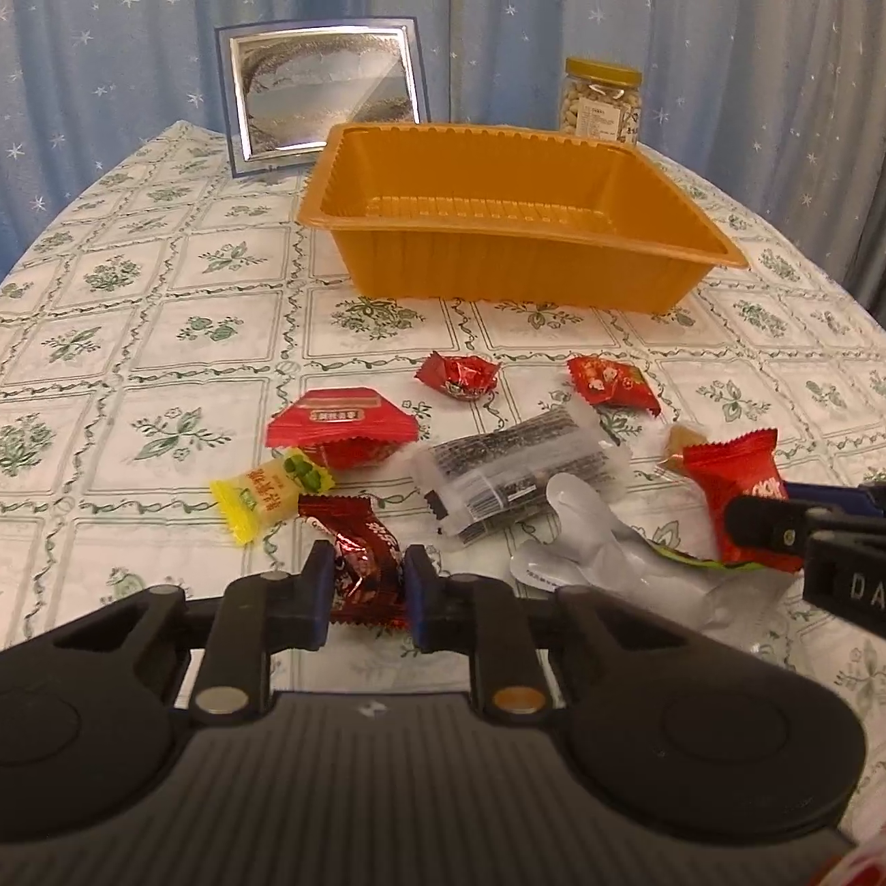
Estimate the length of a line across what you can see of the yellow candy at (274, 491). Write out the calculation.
Real span ≈ 2.4 cm
Opposite edges: (259, 466), (289, 517)
Apparent span = √((289 - 259)² + (517 - 466)²) = 59 px
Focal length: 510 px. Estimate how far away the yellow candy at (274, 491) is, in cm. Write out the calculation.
Depth = focal length · real span / apparent span = 510 · 2.4 / 59 = 20.7 cm
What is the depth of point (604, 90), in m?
0.430
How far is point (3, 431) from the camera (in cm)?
23.5
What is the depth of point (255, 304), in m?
0.307
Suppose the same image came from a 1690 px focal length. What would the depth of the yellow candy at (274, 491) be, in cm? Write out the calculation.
Depth = focal length · real span / apparent span = 1690 · 2.4 / 59 = 68.7 cm
